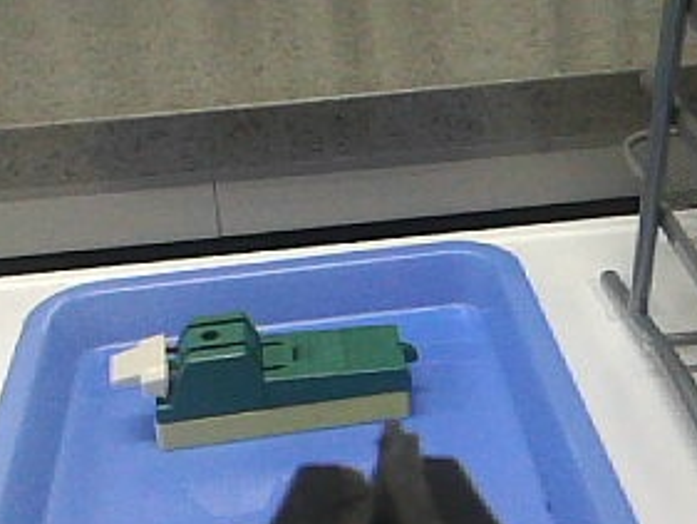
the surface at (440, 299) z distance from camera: 26.2 inches
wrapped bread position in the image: wrapped bread not visible
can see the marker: no
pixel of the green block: (286, 376)
